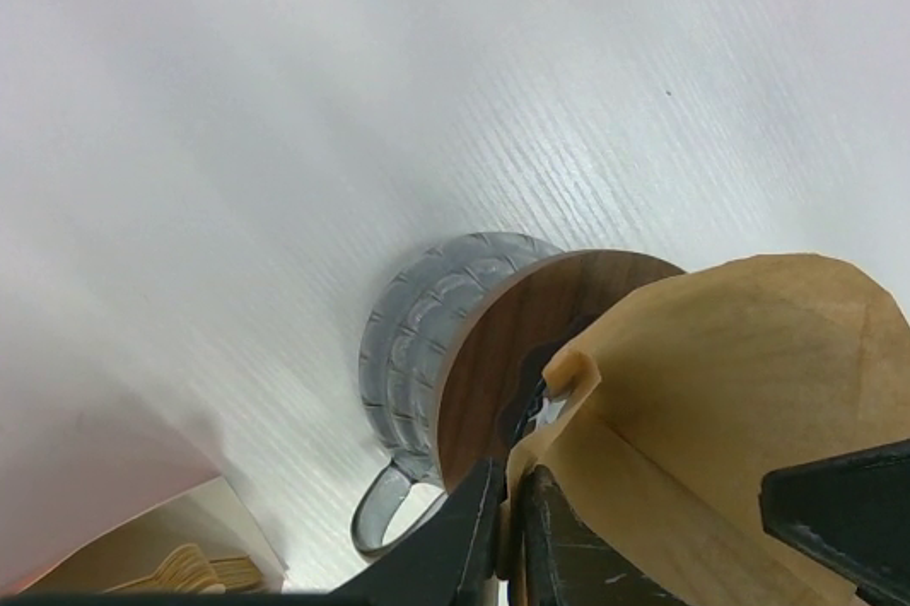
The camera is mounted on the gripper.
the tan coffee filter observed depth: 16 cm
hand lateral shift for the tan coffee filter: Right: 6 cm
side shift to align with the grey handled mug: Left: 3 cm
